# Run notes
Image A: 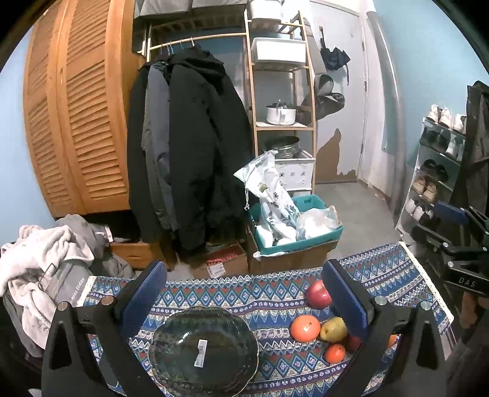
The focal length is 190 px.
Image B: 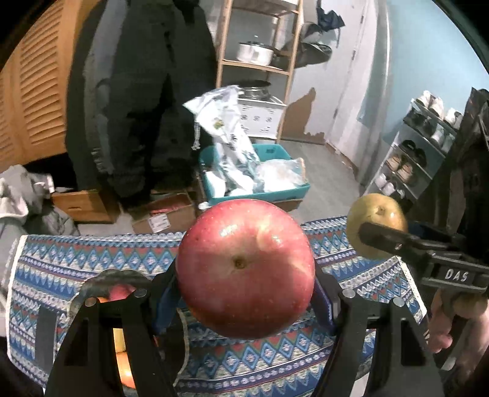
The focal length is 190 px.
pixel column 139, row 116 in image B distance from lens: 38.8 centimetres
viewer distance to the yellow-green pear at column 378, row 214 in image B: 12.4 centimetres
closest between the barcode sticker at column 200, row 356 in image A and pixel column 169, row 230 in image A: the barcode sticker at column 200, row 356 in image A
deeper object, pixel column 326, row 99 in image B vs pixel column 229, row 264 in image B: pixel column 326, row 99 in image B
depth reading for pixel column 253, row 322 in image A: 37.6 centimetres
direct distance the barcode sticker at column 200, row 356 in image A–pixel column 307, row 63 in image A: 114.6 centimetres
